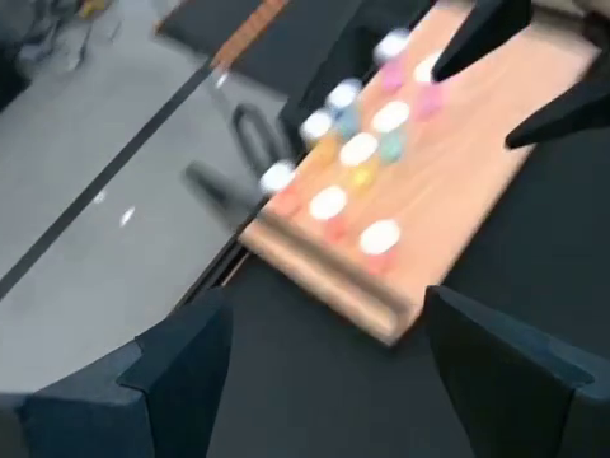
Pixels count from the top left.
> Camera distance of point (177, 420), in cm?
6.7
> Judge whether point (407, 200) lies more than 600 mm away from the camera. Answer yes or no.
No
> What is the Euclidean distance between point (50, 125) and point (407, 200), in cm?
202.3
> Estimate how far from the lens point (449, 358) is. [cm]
9.2
